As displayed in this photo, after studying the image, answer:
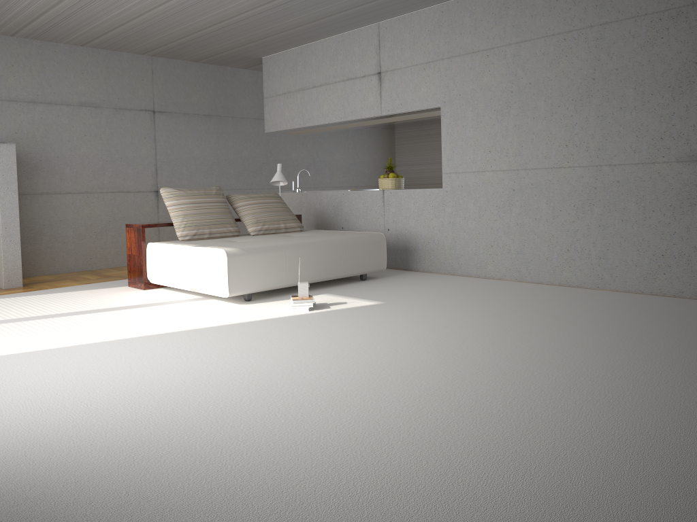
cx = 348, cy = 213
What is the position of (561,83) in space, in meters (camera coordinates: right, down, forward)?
(2.11, -1.27, 5.94)

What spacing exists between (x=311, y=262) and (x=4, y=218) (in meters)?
3.68

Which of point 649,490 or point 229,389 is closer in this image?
point 649,490

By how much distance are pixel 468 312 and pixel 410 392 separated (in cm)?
200

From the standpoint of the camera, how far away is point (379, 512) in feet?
6.27

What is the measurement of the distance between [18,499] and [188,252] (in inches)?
153

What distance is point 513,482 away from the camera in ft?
6.80

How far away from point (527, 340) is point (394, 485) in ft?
7.00

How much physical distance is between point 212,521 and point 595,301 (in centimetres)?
419

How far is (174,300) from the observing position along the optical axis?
5880 mm

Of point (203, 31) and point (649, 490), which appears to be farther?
point (203, 31)

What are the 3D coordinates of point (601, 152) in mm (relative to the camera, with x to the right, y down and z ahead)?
(2390, -571, 5687)

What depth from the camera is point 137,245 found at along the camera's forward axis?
6.61m

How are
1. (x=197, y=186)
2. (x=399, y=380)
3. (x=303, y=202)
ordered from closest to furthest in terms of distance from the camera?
(x=399, y=380), (x=303, y=202), (x=197, y=186)

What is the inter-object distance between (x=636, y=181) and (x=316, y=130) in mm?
5081

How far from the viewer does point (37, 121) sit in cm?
801

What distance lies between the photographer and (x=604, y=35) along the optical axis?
5617 millimetres

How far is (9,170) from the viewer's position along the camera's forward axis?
6.93 metres

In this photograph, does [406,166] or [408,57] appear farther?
[406,166]

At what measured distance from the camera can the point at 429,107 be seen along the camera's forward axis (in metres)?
7.12

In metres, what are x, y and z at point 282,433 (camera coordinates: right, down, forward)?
(-0.28, 0.94, 2.56)

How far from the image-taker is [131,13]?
22.9ft

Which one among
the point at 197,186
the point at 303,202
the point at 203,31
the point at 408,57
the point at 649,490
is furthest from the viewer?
the point at 197,186
